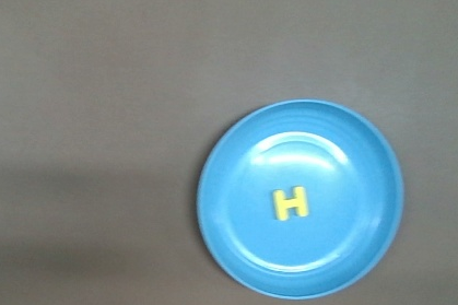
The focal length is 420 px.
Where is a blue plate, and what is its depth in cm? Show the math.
Position in the image: (301, 190)
Edges: (198, 199), (402, 199)
Apparent size = 402 - 198 = 204 px
Real size ≈ 19.9 cm
Depth = focal length · real size / apparent size = 420 · 19.9 / 204 = 41.0 cm
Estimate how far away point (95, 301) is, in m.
0.46
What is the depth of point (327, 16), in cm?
41.1
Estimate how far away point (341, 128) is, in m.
0.41
